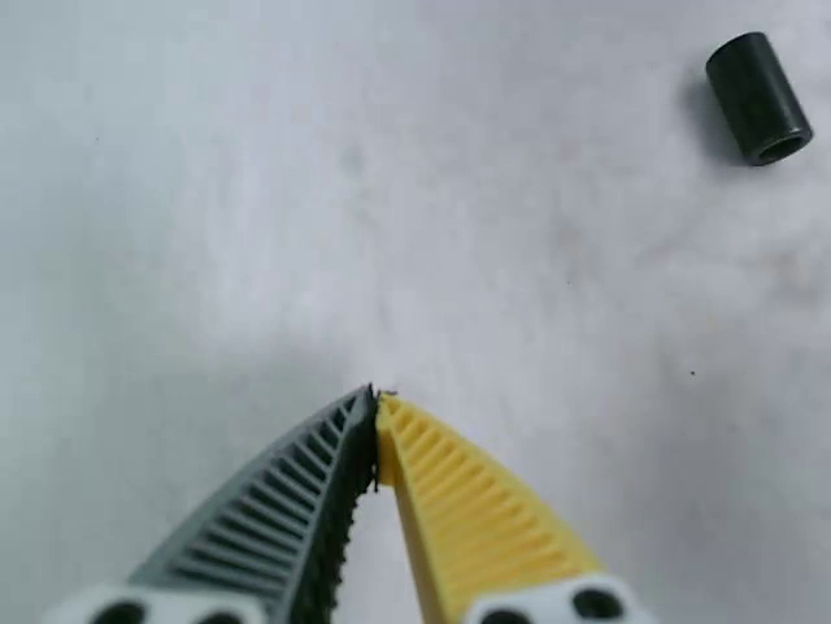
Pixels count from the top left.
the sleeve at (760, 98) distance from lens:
16.7 centimeters
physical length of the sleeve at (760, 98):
3.8 centimeters
